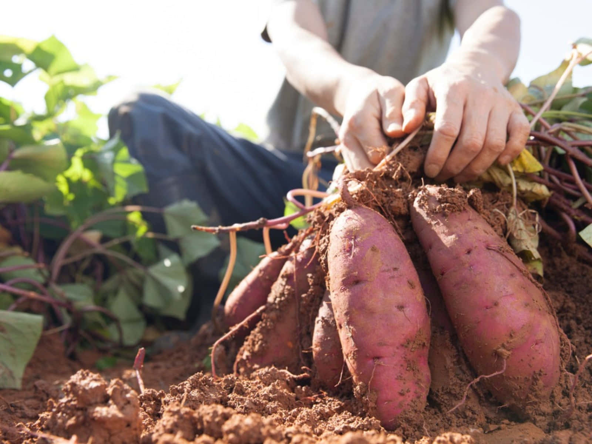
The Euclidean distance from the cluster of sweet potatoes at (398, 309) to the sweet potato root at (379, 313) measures 15 millimeters.
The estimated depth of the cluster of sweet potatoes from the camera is 522 millimeters.
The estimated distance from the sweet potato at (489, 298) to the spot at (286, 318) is 178 millimeters.
